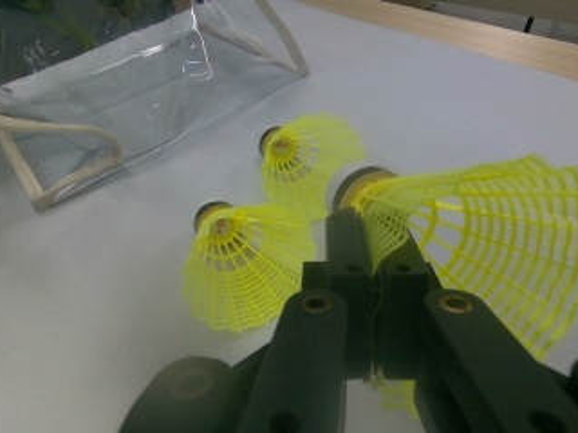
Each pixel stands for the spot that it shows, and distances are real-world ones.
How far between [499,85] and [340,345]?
308 mm

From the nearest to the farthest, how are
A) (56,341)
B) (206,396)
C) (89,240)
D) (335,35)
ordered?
1. (206,396)
2. (56,341)
3. (89,240)
4. (335,35)

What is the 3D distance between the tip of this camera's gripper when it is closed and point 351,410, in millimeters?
88

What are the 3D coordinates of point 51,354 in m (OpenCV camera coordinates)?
(-0.121, 0.071, 0.211)

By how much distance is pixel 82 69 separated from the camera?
1.503ft

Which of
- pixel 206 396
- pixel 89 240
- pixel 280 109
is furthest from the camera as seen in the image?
pixel 280 109

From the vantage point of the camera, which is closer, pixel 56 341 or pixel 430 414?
pixel 430 414

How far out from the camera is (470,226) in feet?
0.464

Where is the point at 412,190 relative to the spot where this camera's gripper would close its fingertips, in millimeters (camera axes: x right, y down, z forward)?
(18, -16, 5)

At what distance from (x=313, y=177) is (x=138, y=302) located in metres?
0.124

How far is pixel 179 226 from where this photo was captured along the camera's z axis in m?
0.257

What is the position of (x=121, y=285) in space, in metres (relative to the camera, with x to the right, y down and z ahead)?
(-0.095, 0.040, 0.233)

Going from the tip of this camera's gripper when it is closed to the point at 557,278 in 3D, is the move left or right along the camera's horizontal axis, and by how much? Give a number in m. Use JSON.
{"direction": "right", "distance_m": 0.069}

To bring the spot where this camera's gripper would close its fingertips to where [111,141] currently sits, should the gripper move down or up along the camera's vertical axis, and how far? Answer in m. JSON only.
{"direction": "up", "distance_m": 0.062}

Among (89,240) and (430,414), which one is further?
(89,240)

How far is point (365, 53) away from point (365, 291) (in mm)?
342

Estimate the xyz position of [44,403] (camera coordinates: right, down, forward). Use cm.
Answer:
(-11.4, 8.8, 19.3)

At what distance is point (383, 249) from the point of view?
0.304 feet

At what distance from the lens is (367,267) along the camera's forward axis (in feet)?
0.266

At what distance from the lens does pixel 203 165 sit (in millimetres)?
297

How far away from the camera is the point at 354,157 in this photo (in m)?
0.248

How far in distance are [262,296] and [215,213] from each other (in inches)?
1.97

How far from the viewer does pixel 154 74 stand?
41.6 cm

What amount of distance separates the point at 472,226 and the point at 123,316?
0.181 m

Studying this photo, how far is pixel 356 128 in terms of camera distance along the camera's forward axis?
0.292 m

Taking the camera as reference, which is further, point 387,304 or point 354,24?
point 354,24

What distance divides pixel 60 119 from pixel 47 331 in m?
0.237
